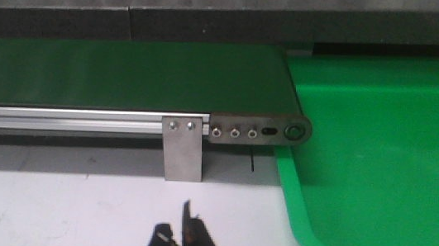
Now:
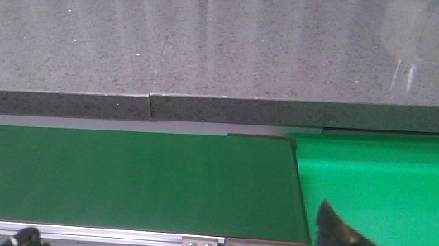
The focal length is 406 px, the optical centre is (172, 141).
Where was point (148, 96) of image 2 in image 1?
[127, 9]
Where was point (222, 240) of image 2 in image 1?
[207, 118]
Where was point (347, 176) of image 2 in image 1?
[340, 95]
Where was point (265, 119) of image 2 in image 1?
[253, 34]
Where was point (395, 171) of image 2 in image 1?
[390, 90]
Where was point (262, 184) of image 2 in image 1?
[250, 75]
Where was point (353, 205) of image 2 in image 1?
[348, 117]
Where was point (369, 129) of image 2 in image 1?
[362, 45]
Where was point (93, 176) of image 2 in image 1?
[65, 71]
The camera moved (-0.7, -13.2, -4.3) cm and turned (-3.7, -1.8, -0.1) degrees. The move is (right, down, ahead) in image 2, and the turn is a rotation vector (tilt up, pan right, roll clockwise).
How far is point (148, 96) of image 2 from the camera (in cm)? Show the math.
Match in image 1: (127, 9)
Lens distortion: small
Corrected for the turn = (127, 9) rotated by (3.7, 1.8, 0.1) degrees = (139, -20)
Parallax in y = -20 - 96 = -116 px
Pixels from centre = -20 - 141 = -161 px
Depth = (focal length * move down - pixels from centre * move ahead) / parallax = (406 * (-13.2) - (-161) * (-4.3)) / (-116) = (-5359.2 - 692.3) / (-116) = -6051.5 / (-116) = 52.2 cm
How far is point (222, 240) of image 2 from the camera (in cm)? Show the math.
Match in image 1: (207, 118)
Lens distortion: small
Corrected for the turn = (207, 118) rotated by (3.7, 1.8, 0.1) degrees = (220, 92)
Parallax in y = 92 - 240 = -148 px
Pixels from centre = 92 - 141 = -49 px
Depth = (focal length * move down - pixels from centre * move ahead) / parallax = (406 * (-13.2) - (-49) * (-4.3)) / (-148) = (-5359.2 - 210.7) / (-148) = -5569.9 / (-148) = 37.6 cm
